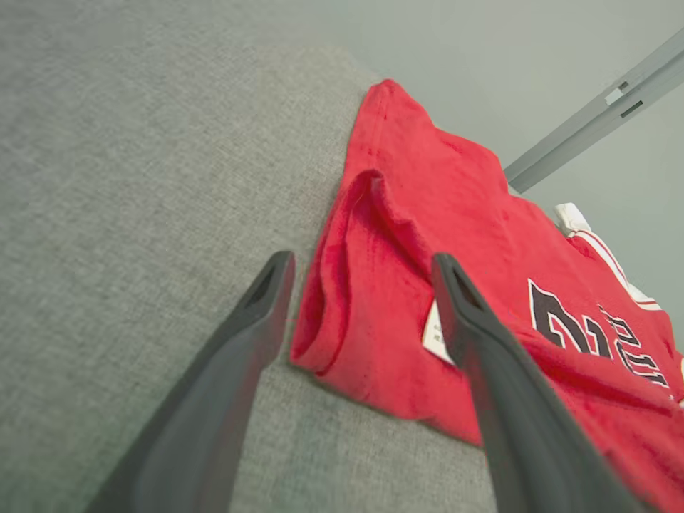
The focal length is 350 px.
Question: What's the camera's distance to the spot at pixel column 514, row 425? In centimetres, please. Round it. Just the number.
Answer: 6

Question: Give me the depth of the garment at column 405, row 214. In centimetres, please. Round it. Just the number.
Answer: 15

Question: Work out how far the spot at pixel column 69, row 273 is from the garment at column 405, row 214. In centimetres, please. Round it. Just the number.
Answer: 12

Question: how far away is the spot at pixel column 648, row 217 from the camera in this shot
In centimetres, please. Round it. Just the number.
Answer: 65

Question: depth from camera for the spot at pixel column 415, row 319
In centimetres, please. Round it. Just the number.
Answer: 15

Question: Tell me how far it is between the spot at pixel column 504, row 288 and the spot at pixel column 514, row 425. In centimetres, please. Round it. Just the number.
Answer: 16

